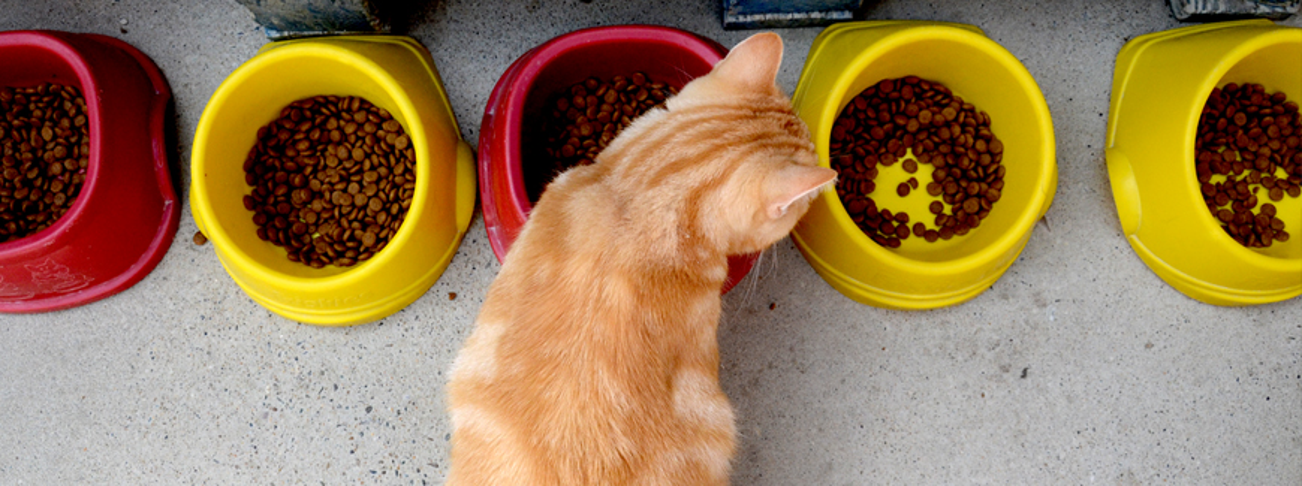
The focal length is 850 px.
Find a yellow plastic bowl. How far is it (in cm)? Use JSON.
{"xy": [977, 87], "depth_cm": 52.8}
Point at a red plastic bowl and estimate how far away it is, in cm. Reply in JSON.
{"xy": [557, 77], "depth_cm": 50.8}
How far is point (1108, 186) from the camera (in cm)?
56.6
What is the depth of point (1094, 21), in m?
0.58
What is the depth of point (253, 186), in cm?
51.2
